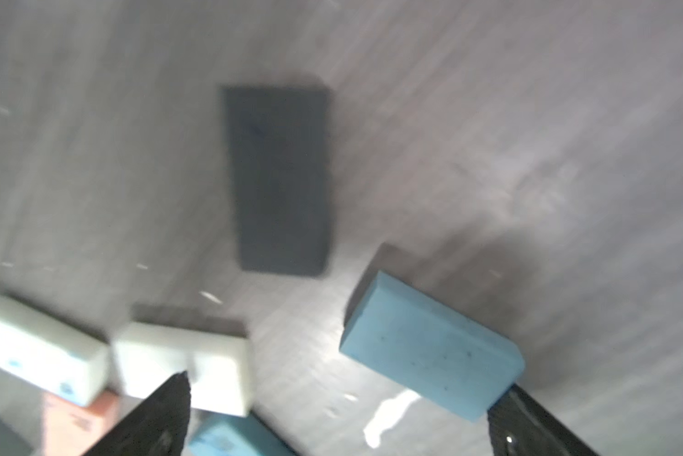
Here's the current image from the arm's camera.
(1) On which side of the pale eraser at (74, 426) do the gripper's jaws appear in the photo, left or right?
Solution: right
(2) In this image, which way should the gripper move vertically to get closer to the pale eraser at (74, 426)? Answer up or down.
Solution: down
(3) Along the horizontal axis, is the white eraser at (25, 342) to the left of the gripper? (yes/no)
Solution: Yes.
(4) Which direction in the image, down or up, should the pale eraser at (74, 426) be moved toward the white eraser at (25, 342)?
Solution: up
